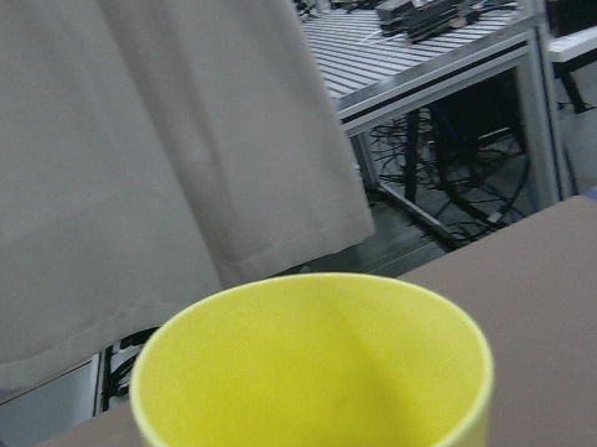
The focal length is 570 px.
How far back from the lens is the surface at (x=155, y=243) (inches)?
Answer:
35.4 inches
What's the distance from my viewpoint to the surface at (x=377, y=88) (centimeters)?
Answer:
99.9 centimeters
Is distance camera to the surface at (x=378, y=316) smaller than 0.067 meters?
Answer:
no
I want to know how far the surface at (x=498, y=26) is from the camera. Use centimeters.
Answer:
101.2 centimeters
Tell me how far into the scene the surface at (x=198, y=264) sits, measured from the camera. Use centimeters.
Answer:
89.9 centimeters
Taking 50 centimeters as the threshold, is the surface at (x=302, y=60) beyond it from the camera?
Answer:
yes
